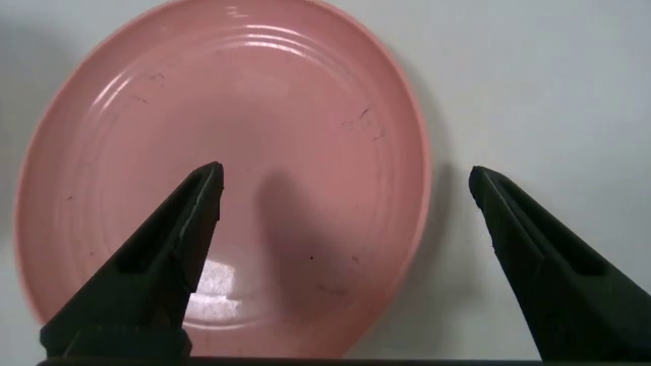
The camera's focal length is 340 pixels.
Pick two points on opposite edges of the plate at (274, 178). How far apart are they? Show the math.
Actual size ≈ 20.2 cm
Endpoints: (21, 178), (429, 178)
Size in pixels = 429 - 21 = 408 px
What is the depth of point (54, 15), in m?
0.23
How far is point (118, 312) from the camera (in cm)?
6.7
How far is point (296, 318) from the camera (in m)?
0.15
